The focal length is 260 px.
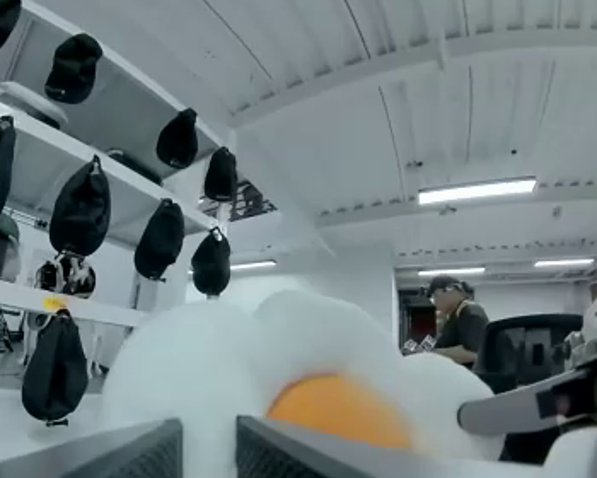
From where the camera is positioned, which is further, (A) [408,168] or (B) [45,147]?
(A) [408,168]

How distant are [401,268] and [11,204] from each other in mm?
5668

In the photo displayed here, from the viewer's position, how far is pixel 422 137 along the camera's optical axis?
98.51 inches

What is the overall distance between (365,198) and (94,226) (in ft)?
11.035

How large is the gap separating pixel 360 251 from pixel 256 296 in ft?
6.947

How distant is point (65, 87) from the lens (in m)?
0.485

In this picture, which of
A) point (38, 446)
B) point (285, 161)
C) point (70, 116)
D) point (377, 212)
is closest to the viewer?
point (38, 446)

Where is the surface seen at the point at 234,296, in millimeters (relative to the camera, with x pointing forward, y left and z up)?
(5153, 1286, -1170)

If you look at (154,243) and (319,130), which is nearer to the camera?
(154,243)

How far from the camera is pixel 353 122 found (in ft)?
7.781

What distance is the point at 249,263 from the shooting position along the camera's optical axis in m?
5.014

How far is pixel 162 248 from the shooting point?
65.6 centimetres

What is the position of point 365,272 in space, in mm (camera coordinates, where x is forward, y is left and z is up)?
(4606, -1163, -543)

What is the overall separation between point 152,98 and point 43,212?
2.226 ft

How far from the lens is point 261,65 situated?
1832 millimetres

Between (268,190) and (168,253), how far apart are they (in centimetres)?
225.2

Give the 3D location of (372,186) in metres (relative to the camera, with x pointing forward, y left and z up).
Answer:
(3.281, -0.891, 0.624)

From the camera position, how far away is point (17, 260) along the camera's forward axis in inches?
18.58

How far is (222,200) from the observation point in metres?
1.072

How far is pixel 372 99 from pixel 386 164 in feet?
2.876

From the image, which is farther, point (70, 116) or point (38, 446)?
point (70, 116)

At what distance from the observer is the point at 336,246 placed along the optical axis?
4765mm

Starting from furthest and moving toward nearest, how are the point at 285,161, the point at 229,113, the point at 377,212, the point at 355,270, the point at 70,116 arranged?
the point at 355,270
the point at 377,212
the point at 285,161
the point at 229,113
the point at 70,116
